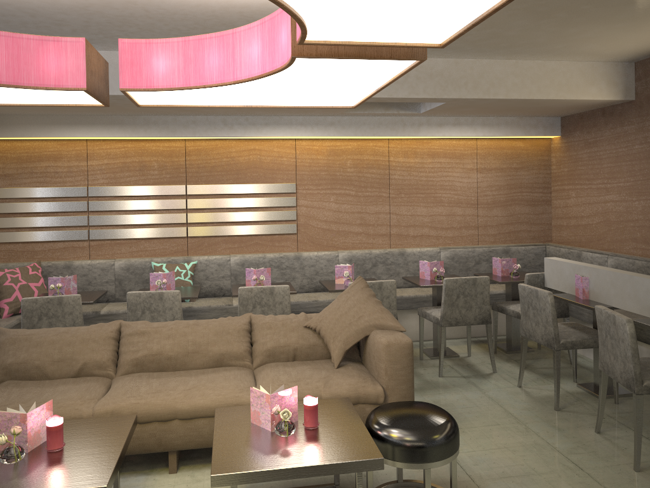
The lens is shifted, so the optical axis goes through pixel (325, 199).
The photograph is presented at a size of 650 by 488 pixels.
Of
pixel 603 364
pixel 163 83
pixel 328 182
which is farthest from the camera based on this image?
pixel 328 182

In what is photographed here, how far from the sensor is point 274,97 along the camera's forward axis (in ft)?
8.97

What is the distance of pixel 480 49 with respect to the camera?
4277 mm

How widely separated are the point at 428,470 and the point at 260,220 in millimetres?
3514

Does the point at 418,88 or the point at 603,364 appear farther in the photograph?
the point at 418,88

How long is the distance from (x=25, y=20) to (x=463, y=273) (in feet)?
14.4

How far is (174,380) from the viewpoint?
10.4 feet

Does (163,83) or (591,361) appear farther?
(591,361)

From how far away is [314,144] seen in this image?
5652 millimetres

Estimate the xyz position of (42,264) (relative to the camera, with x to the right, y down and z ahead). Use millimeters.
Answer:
(-2560, 581, 5081)

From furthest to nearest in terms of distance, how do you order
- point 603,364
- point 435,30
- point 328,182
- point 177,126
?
1. point 328,182
2. point 177,126
3. point 603,364
4. point 435,30

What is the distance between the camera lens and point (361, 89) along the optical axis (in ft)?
8.45

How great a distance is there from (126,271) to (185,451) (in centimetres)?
242

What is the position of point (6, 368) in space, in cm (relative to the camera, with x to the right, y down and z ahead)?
(-179, 95, 315)

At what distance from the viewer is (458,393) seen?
398 centimetres

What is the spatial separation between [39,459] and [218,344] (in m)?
1.27

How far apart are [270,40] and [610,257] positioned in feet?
13.2

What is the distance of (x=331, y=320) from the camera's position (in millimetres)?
3385

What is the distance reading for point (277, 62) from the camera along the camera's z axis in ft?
6.87

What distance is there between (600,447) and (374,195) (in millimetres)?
3174

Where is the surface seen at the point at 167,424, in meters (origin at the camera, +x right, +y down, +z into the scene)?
(-0.80, 1.14, 2.86)

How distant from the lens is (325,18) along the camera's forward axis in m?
1.51

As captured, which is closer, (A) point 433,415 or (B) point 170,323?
(A) point 433,415
